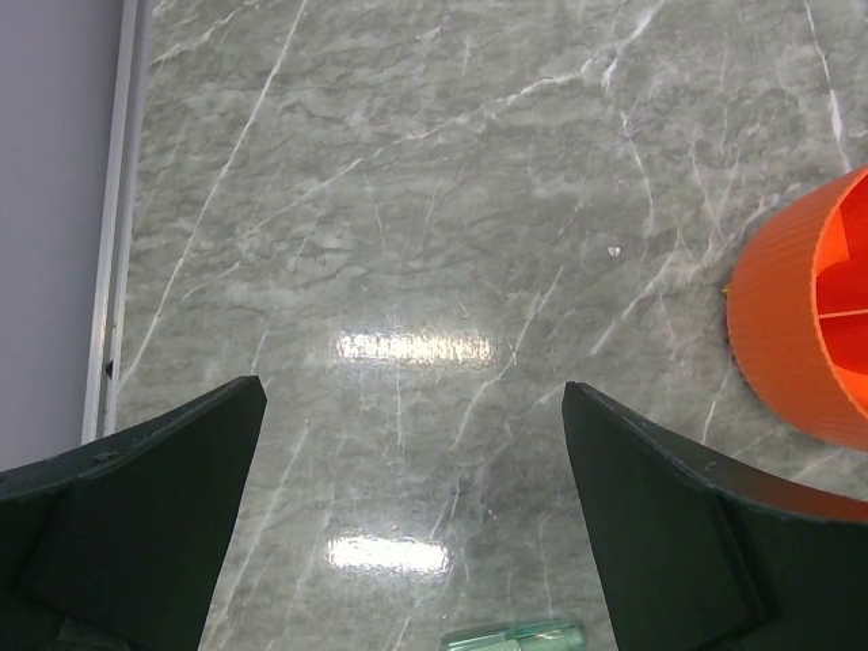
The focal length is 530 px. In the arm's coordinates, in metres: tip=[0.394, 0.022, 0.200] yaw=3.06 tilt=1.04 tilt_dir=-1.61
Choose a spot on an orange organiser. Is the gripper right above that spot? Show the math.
Orange organiser: at (796, 311)
Where the gripper would land: (444, 403)
Offset right in the image ≈ 0.163 m
Offset up in the image ≈ 0.040 m
Image right, in the arm's axes = (cos(yaw), sin(yaw)) = (cos(3.06), sin(3.06)) = (-0.997, 0.082)
Image up, in the arm's axes = (-sin(yaw), cos(yaw)) = (-0.082, -0.997)
Move = offset right · image right + offset up · image up = 0.163 · (-0.997, 0.082) + 0.040 · (-0.082, -0.997) = (-0.166, -0.027) m
Target = tip + move = (0.394, 0.022) + (-0.166, -0.027) = (0.228, -0.005) m
Distance to move = √((-0.166)² + (-0.027)²) = 0.168 m
Lined up (within 0.02 m)? 0.168 ≥ 0.02, so no
